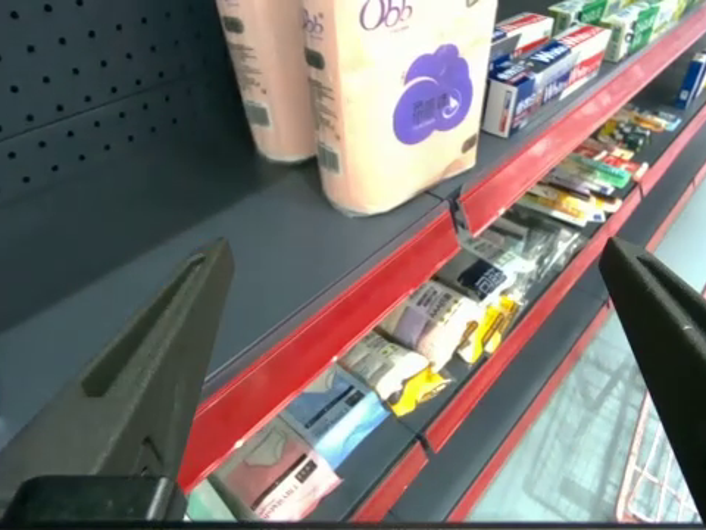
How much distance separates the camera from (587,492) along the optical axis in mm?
1127

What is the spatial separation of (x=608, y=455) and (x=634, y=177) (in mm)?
704

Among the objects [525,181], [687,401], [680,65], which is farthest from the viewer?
[680,65]

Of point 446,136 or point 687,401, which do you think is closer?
point 687,401

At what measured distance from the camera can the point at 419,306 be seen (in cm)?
80.4

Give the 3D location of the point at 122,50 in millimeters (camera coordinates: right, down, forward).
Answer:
(-221, -206, 485)

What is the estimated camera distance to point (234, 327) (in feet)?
1.072

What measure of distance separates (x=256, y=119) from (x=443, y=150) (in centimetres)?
17.2

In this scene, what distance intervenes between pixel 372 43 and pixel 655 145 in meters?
1.258

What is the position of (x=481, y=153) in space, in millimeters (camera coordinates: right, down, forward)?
(128, -110, 476)

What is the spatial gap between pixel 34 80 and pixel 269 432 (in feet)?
1.623

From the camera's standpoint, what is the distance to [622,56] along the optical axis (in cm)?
64.3

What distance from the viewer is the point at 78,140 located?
1.599ft

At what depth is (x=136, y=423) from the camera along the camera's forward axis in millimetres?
85

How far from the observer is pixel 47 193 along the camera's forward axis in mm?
479

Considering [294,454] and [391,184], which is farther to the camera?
[294,454]

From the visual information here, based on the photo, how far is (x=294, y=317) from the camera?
332 mm

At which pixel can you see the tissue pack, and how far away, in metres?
[399,103], 0.348 metres
